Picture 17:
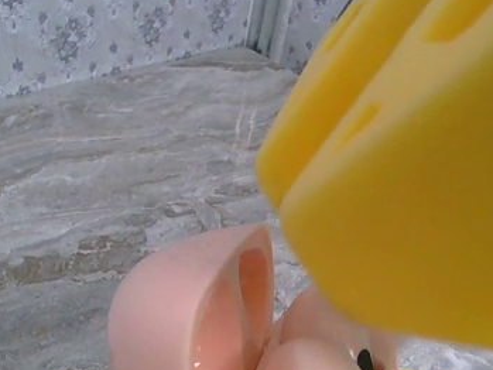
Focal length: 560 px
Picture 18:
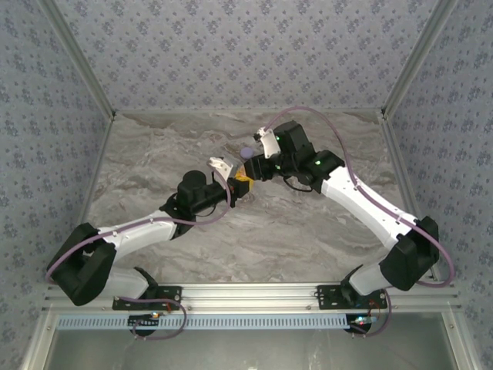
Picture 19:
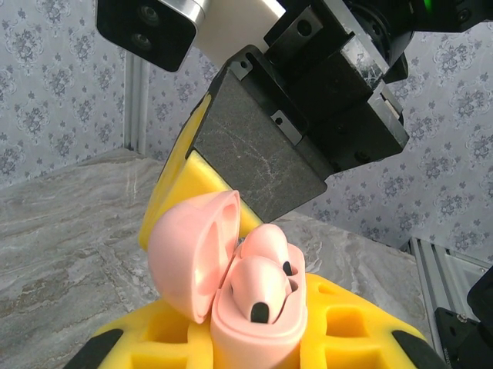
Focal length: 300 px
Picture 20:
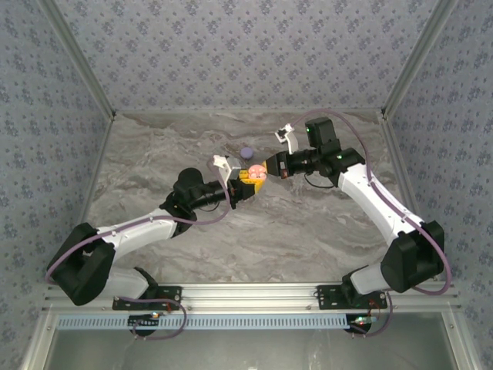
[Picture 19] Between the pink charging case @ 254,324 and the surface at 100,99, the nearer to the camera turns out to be the pink charging case @ 254,324.
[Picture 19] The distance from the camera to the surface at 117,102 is 75 cm.
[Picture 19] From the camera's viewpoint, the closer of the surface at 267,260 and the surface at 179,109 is the surface at 267,260.
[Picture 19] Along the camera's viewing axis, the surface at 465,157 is 56 cm out.
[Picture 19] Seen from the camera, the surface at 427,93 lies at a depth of 54 cm.
